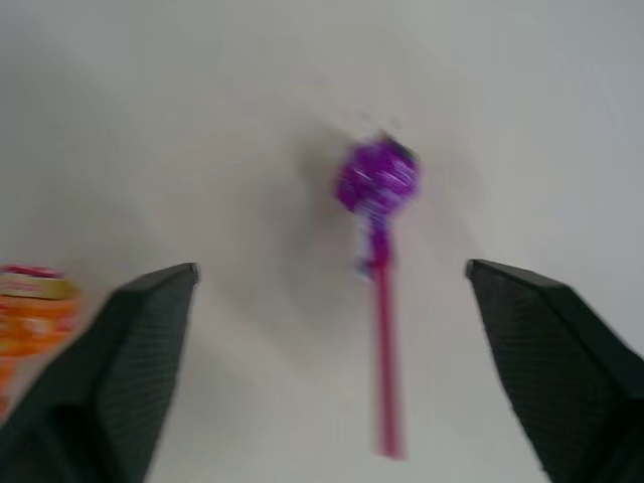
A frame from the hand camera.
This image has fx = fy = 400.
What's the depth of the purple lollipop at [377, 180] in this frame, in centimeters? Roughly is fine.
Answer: 11 centimeters.
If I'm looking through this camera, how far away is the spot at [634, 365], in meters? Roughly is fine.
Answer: 0.06 meters.
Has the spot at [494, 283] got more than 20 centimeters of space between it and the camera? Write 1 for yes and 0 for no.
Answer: 0
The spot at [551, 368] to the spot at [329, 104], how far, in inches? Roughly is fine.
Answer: 4 inches.
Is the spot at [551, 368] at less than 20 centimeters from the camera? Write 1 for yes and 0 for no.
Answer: 1
